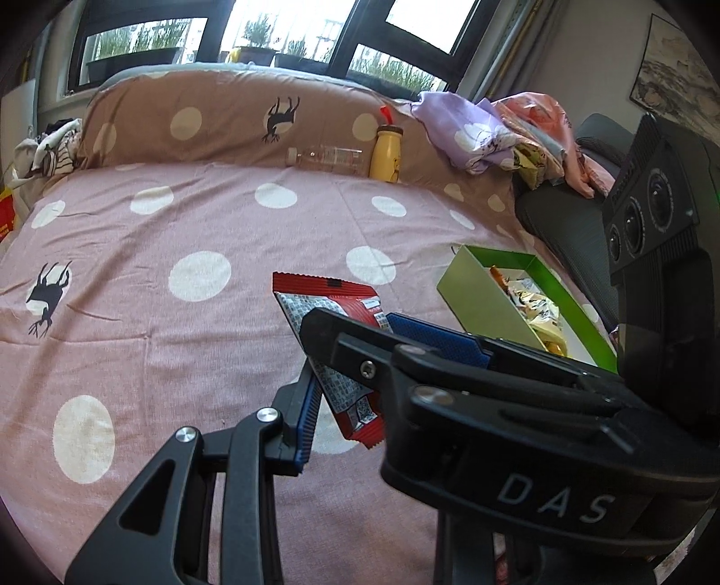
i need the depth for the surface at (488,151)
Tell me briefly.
The estimated depth of the surface at (488,151) from the camera is 587 mm.

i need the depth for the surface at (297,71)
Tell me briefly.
The estimated depth of the surface at (297,71) from the camera is 504 mm.

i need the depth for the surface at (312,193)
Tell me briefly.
The estimated depth of the surface at (312,193) from the camera is 428 mm.

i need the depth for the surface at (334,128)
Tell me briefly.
The estimated depth of the surface at (334,128) from the camera is 522 mm.

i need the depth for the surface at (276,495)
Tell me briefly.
The estimated depth of the surface at (276,495) from the camera is 134 mm.

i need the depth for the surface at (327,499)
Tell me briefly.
The estimated depth of the surface at (327,499) from the camera is 142 mm.

